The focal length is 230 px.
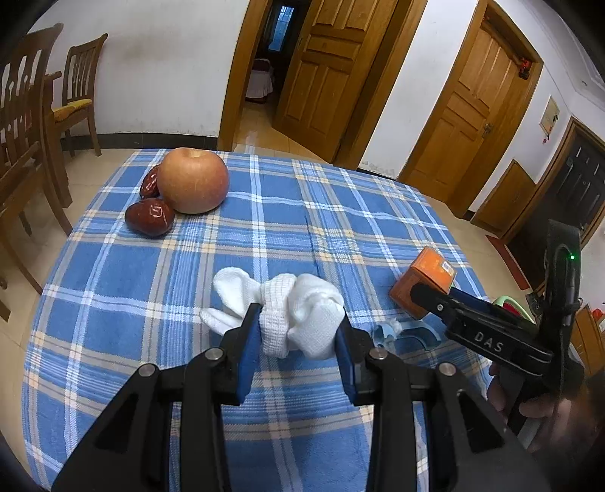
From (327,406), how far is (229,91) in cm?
151.2

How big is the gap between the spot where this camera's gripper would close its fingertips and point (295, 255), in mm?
98

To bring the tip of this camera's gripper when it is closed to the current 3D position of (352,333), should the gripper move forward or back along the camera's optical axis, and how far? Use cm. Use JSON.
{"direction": "back", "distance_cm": 4.0}

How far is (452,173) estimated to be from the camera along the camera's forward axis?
1837 millimetres

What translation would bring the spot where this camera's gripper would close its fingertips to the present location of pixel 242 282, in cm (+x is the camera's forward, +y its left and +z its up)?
(0.2, 3.4, 1.6)

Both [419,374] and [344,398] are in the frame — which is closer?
[419,374]

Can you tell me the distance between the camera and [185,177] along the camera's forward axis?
0.605 ft

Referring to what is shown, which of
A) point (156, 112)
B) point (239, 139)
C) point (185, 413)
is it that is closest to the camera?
point (185, 413)

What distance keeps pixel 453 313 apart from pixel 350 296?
98 mm

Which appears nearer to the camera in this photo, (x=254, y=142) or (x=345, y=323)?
(x=345, y=323)

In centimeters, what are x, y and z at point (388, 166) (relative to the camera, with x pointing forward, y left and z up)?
(157.8, -66.0, 63.1)

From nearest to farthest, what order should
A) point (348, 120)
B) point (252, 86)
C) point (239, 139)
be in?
point (348, 120) → point (239, 139) → point (252, 86)

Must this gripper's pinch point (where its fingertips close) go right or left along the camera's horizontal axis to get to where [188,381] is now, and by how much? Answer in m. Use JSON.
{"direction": "left", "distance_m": 0.035}

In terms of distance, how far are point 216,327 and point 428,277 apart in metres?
0.168

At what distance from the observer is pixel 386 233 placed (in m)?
0.292

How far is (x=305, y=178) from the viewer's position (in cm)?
33.2

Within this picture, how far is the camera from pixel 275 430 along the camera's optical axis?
0.115 meters

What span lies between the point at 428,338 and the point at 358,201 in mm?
212

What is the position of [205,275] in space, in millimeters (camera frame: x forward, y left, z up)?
(181, 79, -21)

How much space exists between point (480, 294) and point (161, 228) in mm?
414

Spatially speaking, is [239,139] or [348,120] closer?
[348,120]

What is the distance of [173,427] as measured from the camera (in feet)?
0.300

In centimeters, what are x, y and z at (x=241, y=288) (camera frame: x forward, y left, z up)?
(13.1, 3.4, -2.2)

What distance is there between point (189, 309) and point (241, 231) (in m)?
0.096

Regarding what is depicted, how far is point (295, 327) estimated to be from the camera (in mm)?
104

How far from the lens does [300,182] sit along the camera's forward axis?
12.56 inches

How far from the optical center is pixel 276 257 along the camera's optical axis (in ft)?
0.709
